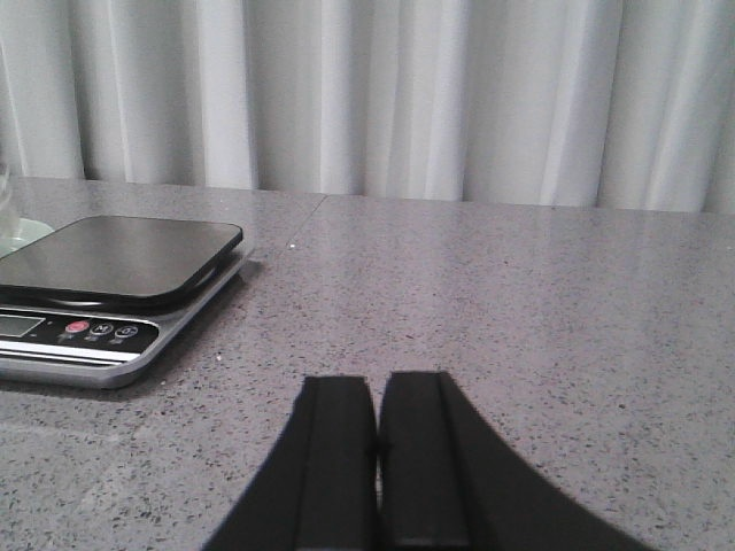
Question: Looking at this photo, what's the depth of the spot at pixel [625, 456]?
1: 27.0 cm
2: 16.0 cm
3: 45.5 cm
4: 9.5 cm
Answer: 1

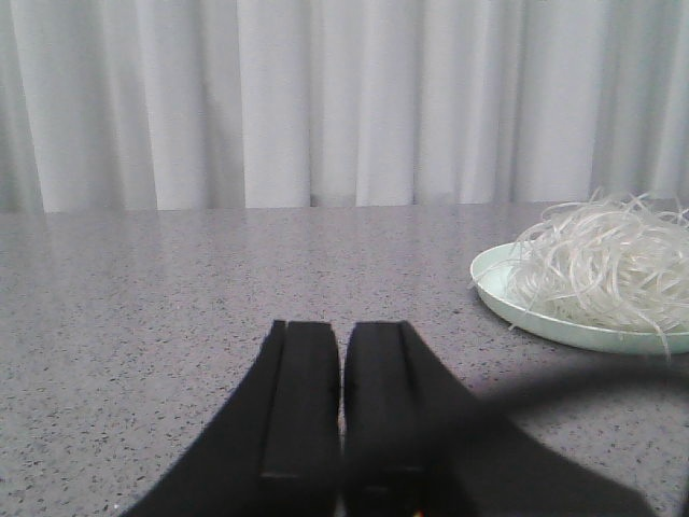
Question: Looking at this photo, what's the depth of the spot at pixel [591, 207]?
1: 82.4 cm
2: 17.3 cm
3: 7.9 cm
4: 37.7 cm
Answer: 4

